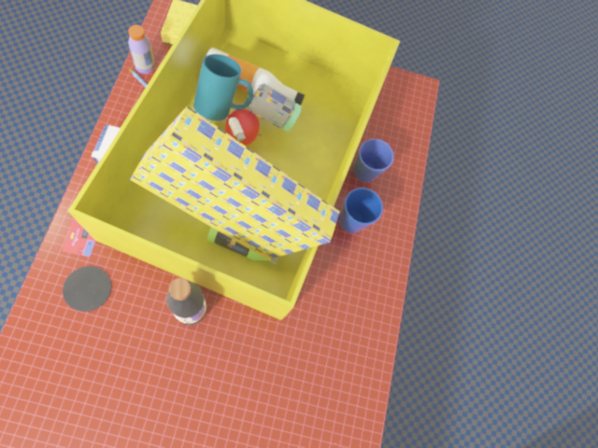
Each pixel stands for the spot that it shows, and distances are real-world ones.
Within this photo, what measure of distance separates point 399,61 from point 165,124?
1277 millimetres

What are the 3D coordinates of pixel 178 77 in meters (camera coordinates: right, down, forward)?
(-0.251, -0.306, 0.949)

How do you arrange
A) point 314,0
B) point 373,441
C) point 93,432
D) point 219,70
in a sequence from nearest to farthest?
point 93,432, point 373,441, point 219,70, point 314,0

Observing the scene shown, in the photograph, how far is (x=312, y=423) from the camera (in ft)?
2.796

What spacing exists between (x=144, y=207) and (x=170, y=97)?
0.237 m

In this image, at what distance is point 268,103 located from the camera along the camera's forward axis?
0.928m

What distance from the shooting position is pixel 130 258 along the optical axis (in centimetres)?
89.8

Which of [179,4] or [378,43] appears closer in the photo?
[378,43]

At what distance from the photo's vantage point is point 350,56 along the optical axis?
103.4cm

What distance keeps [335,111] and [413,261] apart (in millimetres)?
781

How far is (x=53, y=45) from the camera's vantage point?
171.7 cm

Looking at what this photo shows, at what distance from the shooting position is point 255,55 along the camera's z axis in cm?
108.9

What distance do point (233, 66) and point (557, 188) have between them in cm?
150.7

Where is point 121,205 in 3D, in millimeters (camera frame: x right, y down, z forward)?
(-362, -37, 925)

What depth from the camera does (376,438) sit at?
33.90 inches

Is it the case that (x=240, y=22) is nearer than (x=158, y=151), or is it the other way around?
(x=158, y=151)

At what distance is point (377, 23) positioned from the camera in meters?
1.982
